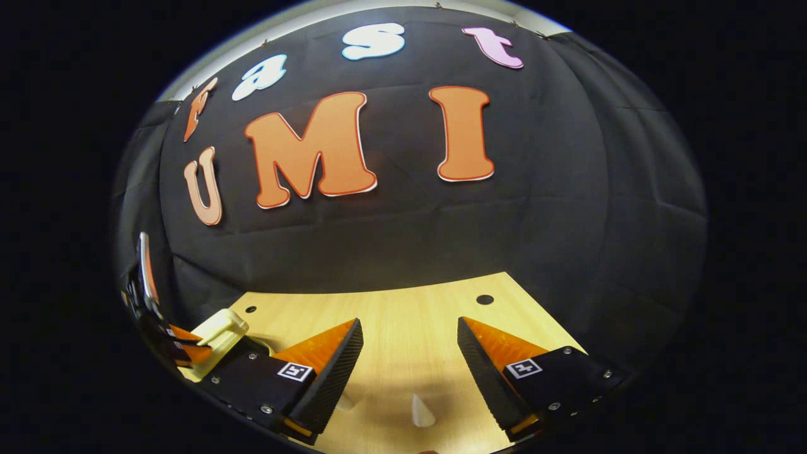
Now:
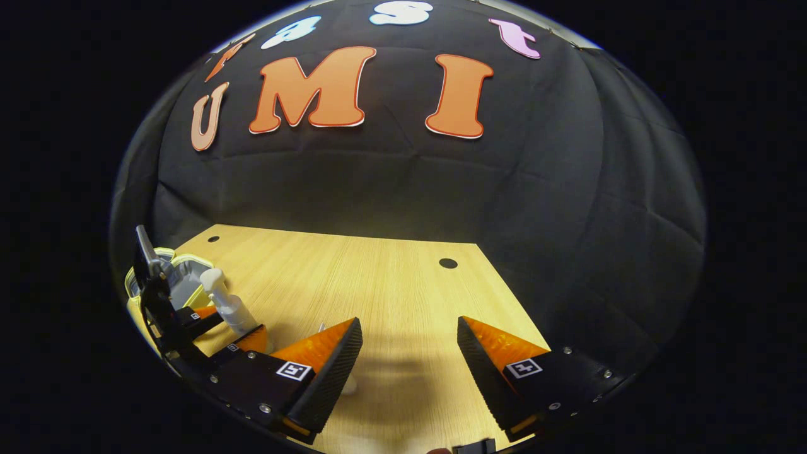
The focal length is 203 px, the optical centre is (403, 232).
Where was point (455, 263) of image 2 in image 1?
[492, 298]
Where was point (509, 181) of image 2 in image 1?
[526, 209]
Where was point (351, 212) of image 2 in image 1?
[384, 269]
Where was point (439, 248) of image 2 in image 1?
[473, 286]
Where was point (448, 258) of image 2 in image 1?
[484, 294]
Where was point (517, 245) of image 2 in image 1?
[545, 265]
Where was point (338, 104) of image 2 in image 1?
[345, 169]
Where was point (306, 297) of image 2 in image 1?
[368, 361]
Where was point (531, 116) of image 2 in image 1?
[533, 136]
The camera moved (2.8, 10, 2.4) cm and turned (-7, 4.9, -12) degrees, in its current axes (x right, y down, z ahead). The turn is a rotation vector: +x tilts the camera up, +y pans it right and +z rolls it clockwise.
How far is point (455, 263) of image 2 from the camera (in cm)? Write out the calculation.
Match in image 1: (492, 298)
Lens distortion: too large to triangulate
Depth ≈ 52.7 cm
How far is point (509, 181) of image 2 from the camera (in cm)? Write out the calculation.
Match in image 1: (526, 209)
Lens distortion: too large to triangulate
Depth ≈ 52.5 cm
